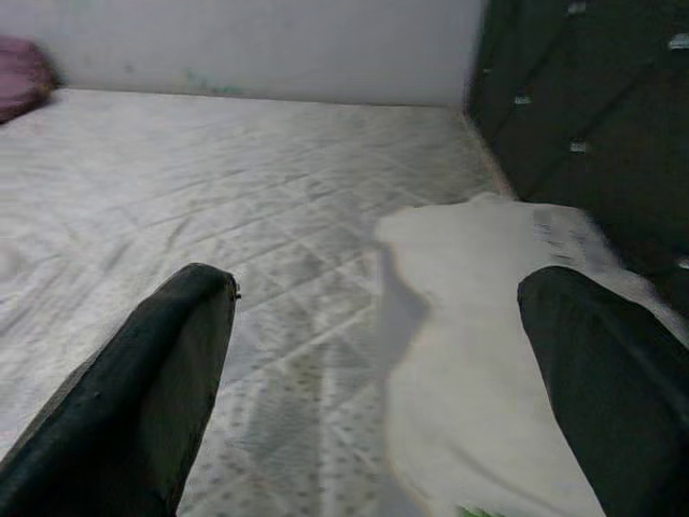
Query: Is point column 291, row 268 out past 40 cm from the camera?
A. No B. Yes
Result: B
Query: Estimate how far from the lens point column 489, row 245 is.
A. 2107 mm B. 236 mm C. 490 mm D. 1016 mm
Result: C
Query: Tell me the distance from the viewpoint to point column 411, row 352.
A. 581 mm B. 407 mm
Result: B
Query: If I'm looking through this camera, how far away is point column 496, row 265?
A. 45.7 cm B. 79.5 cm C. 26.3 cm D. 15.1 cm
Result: A
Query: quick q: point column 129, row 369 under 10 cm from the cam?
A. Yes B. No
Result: A
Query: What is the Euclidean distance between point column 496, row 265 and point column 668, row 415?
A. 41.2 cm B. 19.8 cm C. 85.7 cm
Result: A
